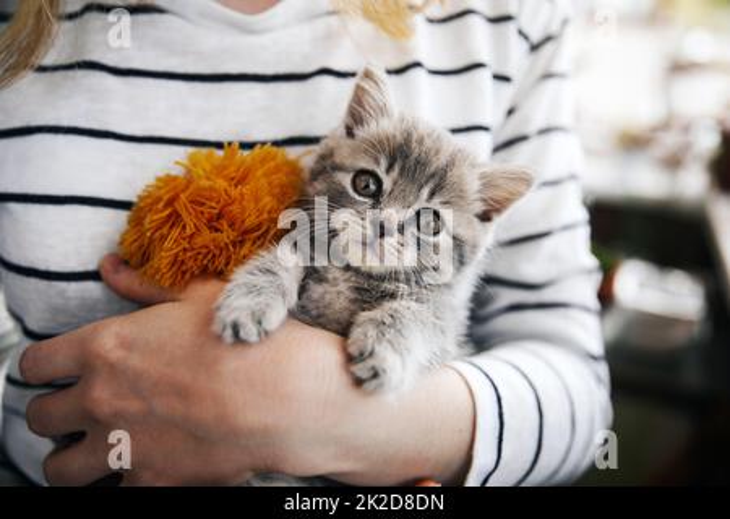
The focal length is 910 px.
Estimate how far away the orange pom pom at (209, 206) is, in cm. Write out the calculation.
Endpoints: (133, 268), (289, 153)
Actual size ≈ 7.3 cm
Size in pixels = √((289 − 133)² + (268 − 153)²) = 194 px
Distance = focal length × actual size / size in pixels = 910 × 7.3 / 194 = 34.2 cm
